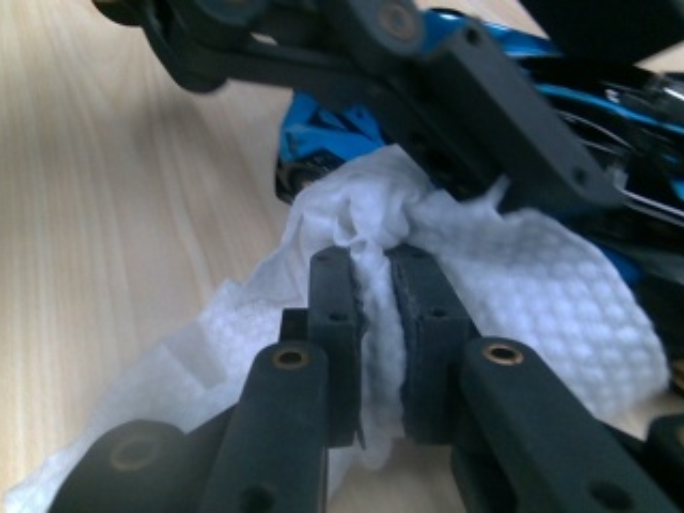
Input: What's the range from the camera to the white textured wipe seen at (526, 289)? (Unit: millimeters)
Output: 79 millimeters.
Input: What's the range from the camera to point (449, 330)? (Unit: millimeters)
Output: 65 millimeters.
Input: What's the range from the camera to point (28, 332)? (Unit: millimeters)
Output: 132 millimeters.
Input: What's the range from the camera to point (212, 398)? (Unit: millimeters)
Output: 102 millimeters.
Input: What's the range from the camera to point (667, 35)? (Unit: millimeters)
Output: 94 millimeters.
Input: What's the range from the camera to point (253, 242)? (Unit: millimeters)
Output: 134 millimeters.
